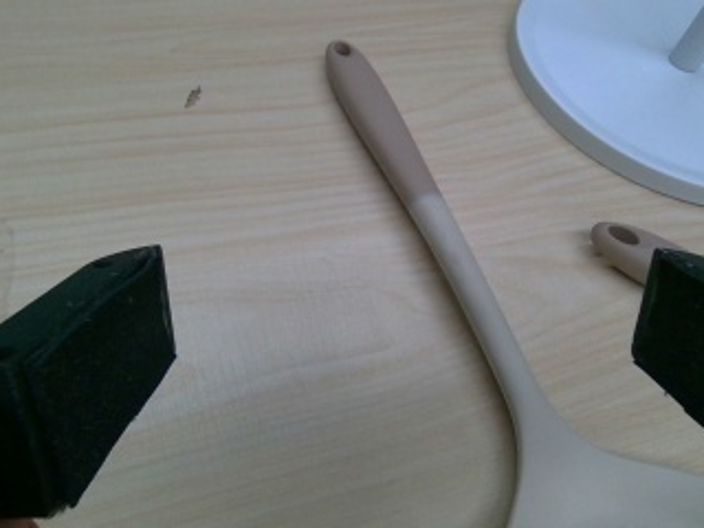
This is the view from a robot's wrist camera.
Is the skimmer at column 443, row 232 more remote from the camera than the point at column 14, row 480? Yes.
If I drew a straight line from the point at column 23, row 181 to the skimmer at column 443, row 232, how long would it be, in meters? Roughly 0.183 m.
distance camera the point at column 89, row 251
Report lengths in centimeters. Depth: 19.8 cm.
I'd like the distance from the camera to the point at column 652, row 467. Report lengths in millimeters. 163 mm from the camera.
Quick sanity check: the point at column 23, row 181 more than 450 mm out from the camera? No.
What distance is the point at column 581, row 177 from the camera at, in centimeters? Somewhere near 24.2 cm.
